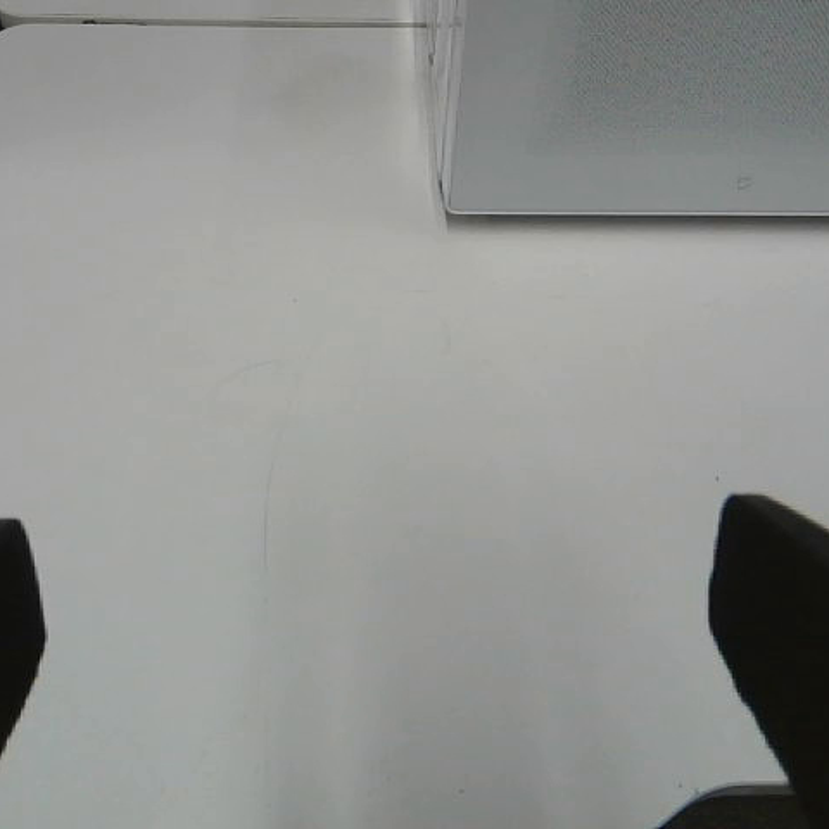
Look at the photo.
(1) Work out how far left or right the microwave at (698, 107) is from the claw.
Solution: right 18.6 cm
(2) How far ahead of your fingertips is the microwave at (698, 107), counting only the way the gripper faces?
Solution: 40.2 cm
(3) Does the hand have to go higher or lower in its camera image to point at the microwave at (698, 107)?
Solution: up
